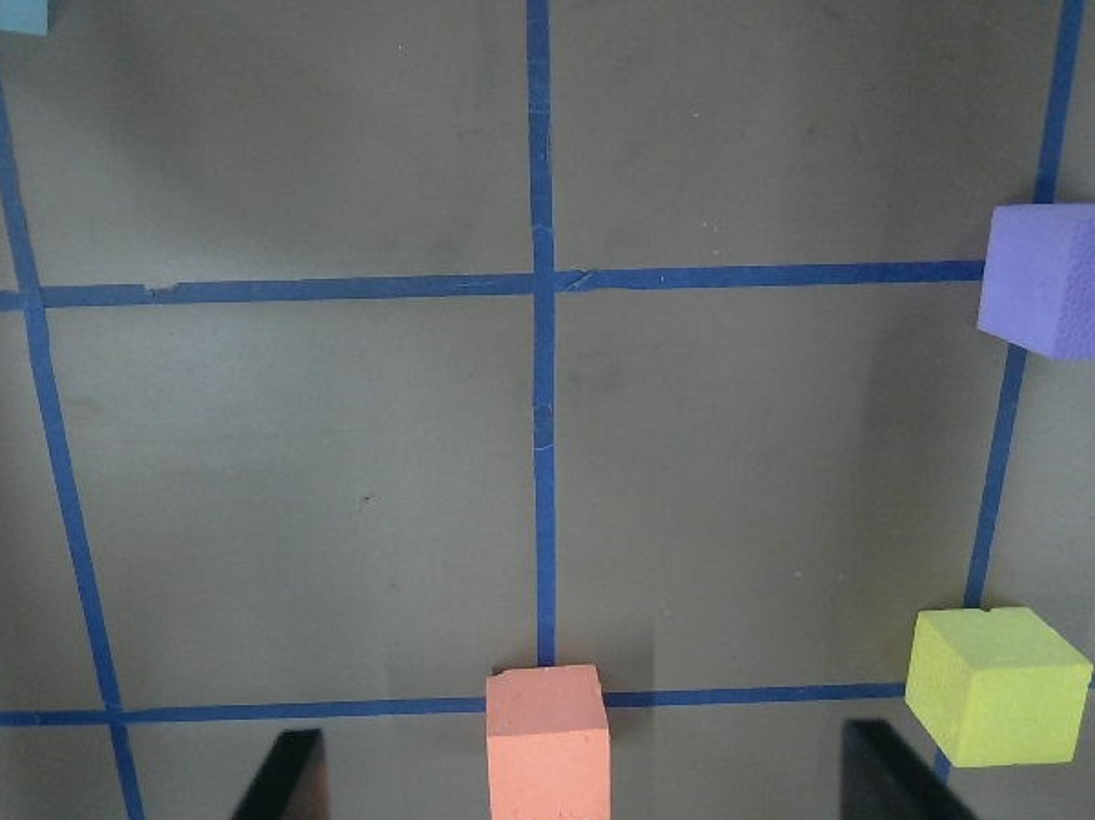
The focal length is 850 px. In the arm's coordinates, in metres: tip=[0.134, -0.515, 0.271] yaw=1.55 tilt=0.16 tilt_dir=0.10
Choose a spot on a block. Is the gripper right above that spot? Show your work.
Block: at (545, 711)
Where the gripper would land: (529, 409)
Gap right in the image ≈ 0.004 m
Gap up in the image ≈ -0.152 m
Image right, in the arm's axes = (cos(yaw), sin(yaw)) = (cos(1.55), sin(1.55)) = (0.021, 1.000)
Image up, in the arm's axes = (-sin(yaw), cos(yaw)) = (-1.000, 0.021)
Move = gap right · image right + gap up · image up = 0.004 · (0.021, 1.000) + (-0.152) · (-1.000, 0.021) = (0.152, 0.001) m
Goal = tip + move = (0.134, -0.515) + (0.152, 0.001) = (0.286, -0.514) m
Distance to move = √(0.152² + 0.001²) = 0.152 m
Lined up (within 0.02 m)? 0.152 ≥ 0.02, so no
